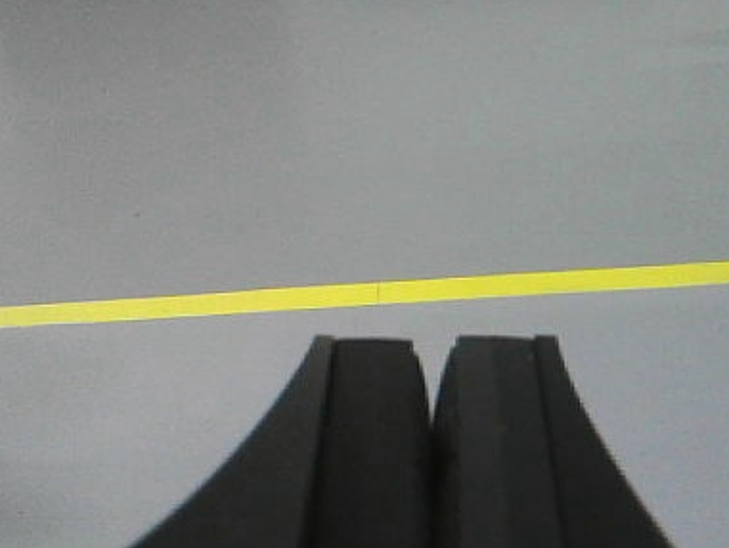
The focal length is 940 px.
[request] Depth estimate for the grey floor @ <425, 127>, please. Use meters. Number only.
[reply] 1.93
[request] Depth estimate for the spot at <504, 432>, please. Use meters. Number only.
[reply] 0.10
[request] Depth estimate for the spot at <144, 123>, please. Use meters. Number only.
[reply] 2.05
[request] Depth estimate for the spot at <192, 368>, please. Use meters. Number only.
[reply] 1.44
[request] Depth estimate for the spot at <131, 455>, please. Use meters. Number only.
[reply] 1.32
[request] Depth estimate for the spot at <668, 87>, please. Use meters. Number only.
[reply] 1.96
